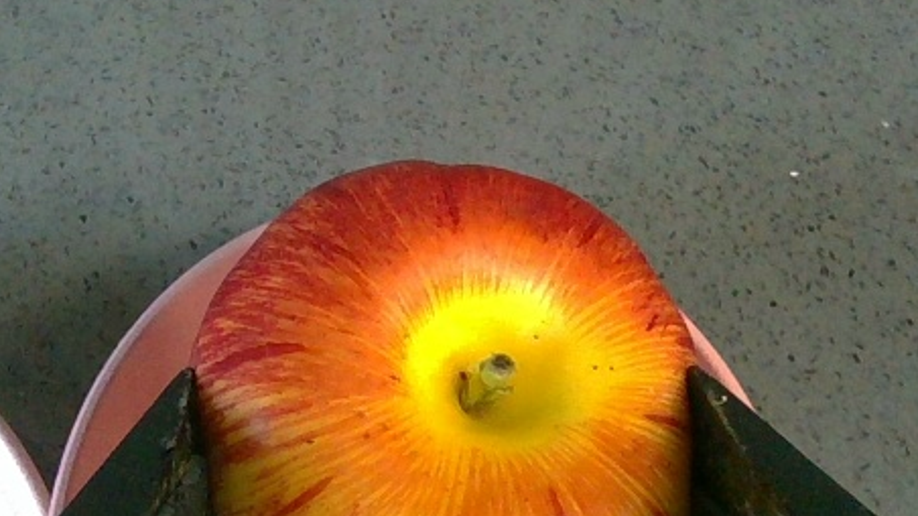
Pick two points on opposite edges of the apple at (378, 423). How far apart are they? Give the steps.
True size ≈ 5.3 cm
Endpoints: (204, 423), (687, 423)
Size in the image = 687 - 204 = 483 px
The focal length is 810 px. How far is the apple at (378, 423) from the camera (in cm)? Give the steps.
Distance = focal length · true size / size in the image = 810 · 5.3 / 483 = 8.9 cm
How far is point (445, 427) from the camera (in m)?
0.086
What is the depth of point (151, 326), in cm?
16.0
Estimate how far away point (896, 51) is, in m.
0.289
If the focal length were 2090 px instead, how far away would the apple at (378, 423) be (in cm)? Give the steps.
Distance = focal length · true size / size in the image = 2090 · 5.3 / 483 = 22.9 cm
